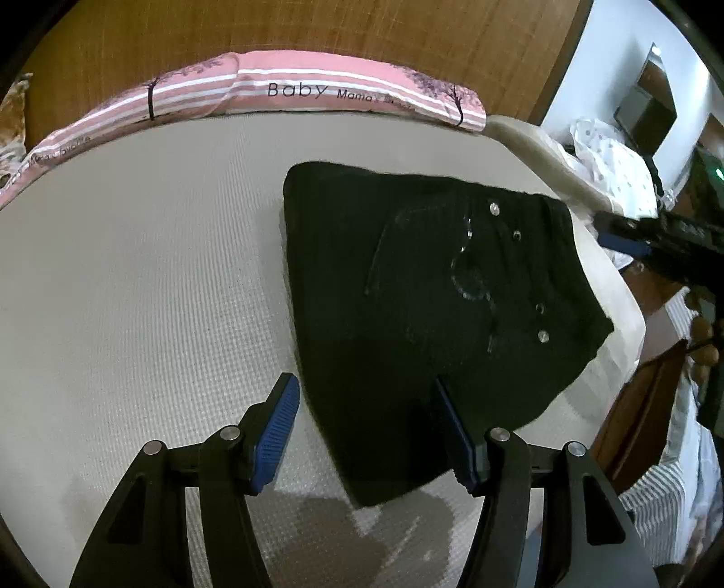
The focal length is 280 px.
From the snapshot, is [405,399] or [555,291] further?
[555,291]

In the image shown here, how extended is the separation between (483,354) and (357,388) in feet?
0.269

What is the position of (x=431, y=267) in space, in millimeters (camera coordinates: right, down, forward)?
(45, -25, 176)

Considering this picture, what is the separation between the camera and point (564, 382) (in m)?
0.160

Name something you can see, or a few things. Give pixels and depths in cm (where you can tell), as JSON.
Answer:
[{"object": "black pants", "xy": [421, 290], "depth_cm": 16.8}, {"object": "beige mattress", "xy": [135, 280], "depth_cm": 15.6}, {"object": "pink striped pillow", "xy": [290, 91], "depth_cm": 32.3}, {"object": "wooden headboard", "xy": [317, 31]}]

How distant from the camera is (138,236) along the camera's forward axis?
0.574 ft

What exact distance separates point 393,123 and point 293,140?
21.2 cm

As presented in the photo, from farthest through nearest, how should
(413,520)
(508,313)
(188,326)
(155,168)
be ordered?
(155,168), (508,313), (188,326), (413,520)

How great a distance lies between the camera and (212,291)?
0.170 m

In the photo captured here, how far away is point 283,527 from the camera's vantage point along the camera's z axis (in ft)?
0.353

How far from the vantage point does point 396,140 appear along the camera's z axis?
14.58 inches

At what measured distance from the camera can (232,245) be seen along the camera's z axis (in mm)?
194

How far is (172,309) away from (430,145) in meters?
0.431

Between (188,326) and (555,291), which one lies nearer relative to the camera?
(188,326)

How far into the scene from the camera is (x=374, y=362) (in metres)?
0.144

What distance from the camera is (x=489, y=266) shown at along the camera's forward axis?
0.189 metres

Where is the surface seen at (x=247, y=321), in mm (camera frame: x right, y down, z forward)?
(-73, 10, 166)

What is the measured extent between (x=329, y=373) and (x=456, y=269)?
0.354 ft
